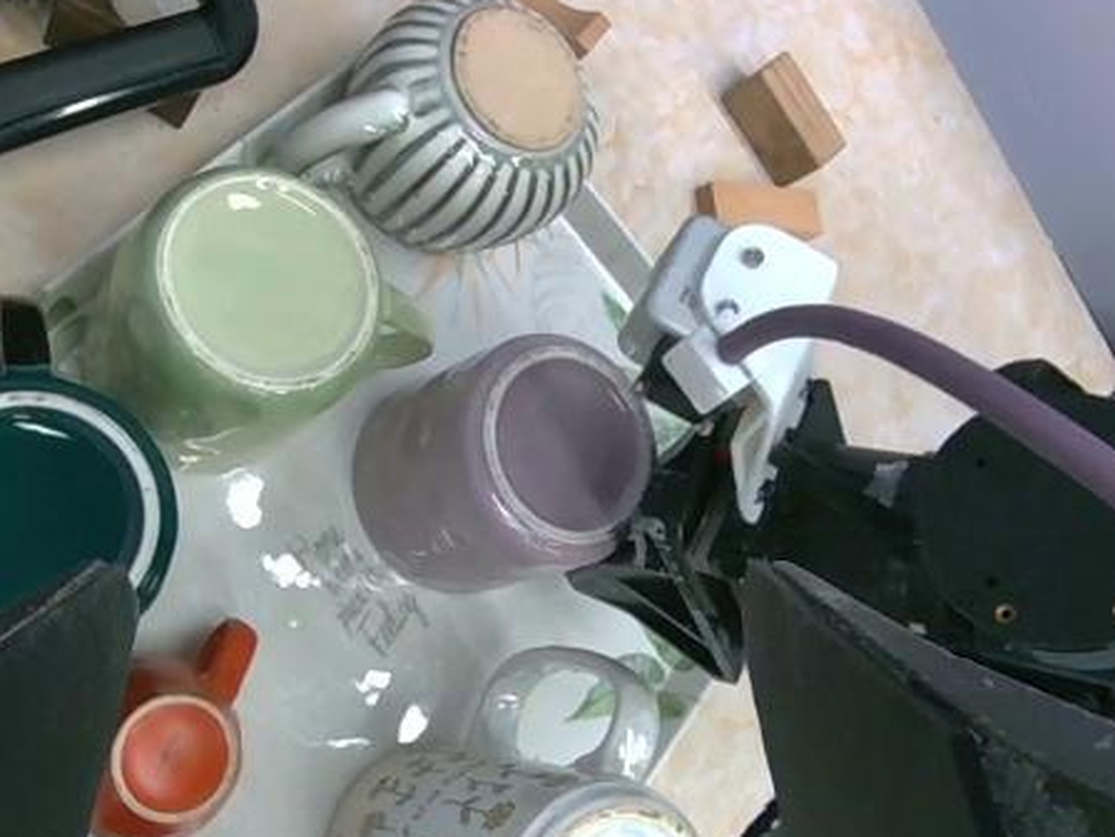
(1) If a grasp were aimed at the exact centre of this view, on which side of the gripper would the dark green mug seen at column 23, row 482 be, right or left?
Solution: Left
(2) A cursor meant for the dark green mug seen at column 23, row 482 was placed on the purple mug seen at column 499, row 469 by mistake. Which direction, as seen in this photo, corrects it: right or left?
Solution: Left
